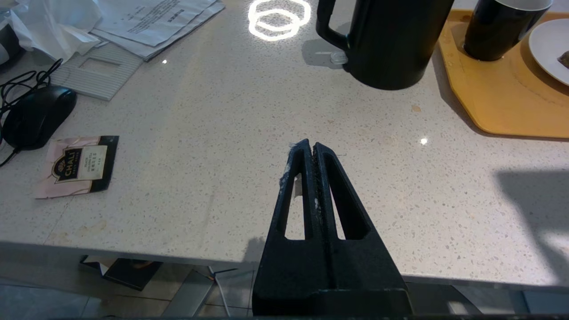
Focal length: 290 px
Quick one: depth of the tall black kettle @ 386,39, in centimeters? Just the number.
39.3
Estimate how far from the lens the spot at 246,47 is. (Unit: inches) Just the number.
20.0
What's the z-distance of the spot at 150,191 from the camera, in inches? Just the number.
14.2
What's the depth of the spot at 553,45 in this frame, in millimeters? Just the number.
485
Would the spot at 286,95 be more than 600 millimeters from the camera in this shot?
no
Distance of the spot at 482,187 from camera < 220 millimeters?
no
